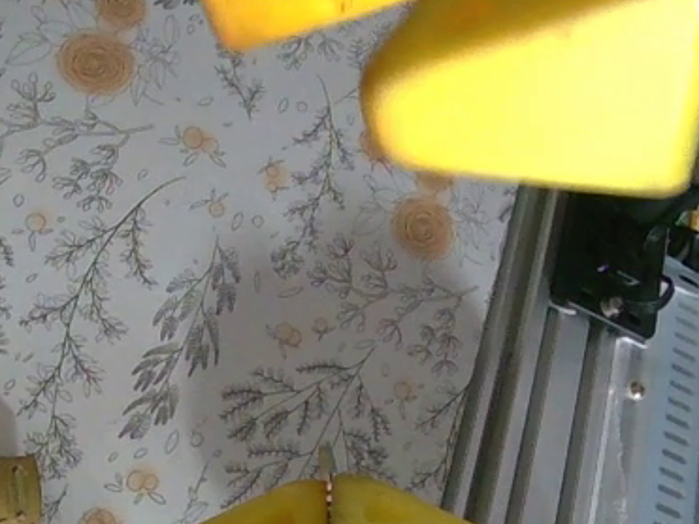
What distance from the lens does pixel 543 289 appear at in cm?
44.5

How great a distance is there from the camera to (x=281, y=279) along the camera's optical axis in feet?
1.259

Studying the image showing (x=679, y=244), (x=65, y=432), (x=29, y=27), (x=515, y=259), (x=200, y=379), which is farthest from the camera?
(x=679, y=244)

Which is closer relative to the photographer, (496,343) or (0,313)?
(0,313)

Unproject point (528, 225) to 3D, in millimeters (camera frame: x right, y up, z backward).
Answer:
(110, 23, -457)

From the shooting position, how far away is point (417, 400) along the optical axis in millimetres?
390

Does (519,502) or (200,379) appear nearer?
(200,379)

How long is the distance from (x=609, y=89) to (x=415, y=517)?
50 mm

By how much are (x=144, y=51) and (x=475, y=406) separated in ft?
0.873

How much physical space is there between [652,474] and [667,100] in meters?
0.405

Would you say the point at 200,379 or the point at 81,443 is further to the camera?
the point at 200,379

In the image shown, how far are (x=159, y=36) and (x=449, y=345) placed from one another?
0.775 feet

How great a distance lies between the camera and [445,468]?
38.4cm

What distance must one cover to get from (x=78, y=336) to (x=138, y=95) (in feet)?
0.444

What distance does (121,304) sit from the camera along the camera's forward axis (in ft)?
1.144

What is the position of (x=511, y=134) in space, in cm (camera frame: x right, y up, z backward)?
(1.8, 1.4, -8.2)

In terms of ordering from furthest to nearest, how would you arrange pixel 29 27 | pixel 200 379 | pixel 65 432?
pixel 29 27 > pixel 200 379 > pixel 65 432

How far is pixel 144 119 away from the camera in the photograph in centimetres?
38.5

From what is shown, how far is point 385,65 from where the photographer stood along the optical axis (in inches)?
3.09

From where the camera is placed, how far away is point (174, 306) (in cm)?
35.8

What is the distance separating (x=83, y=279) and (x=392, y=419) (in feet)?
0.557

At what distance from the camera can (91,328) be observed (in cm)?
34.0

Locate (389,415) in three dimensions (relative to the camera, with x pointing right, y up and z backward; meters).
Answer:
(0.020, -0.079, -0.381)
